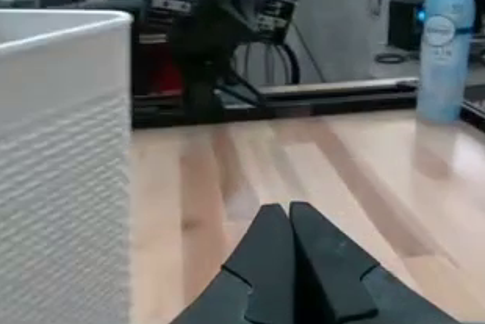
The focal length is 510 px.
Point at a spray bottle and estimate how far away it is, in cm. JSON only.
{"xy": [449, 3], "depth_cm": 65.0}
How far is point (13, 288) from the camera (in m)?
0.167
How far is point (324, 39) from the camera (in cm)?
250.2
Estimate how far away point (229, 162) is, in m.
0.618
